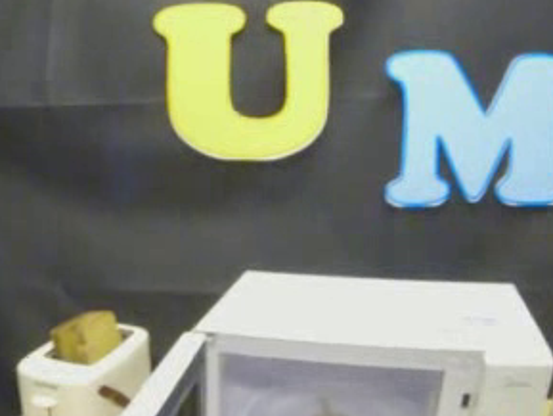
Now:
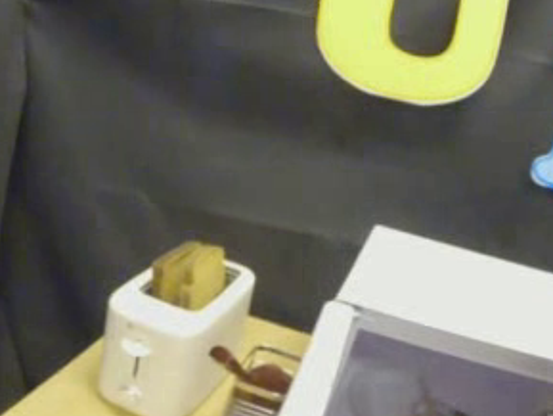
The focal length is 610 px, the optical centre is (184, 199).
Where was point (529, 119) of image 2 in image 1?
[373, 151]
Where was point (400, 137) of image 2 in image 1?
[264, 192]
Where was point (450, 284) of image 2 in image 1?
[308, 303]
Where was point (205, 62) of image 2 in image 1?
[81, 157]
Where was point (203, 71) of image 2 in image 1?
[81, 165]
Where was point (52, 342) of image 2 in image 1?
out of view
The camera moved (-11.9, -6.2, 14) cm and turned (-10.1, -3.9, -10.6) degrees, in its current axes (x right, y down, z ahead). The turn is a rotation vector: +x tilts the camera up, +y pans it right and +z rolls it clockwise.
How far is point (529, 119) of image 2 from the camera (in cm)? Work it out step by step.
Same point in image 1: (373, 151)
Lens distortion: too large to triangulate
Depth ≈ 88.4 cm
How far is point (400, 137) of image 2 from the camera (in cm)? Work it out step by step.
Same point in image 1: (264, 192)
Lens distortion: too large to triangulate
Depth ≈ 96.1 cm
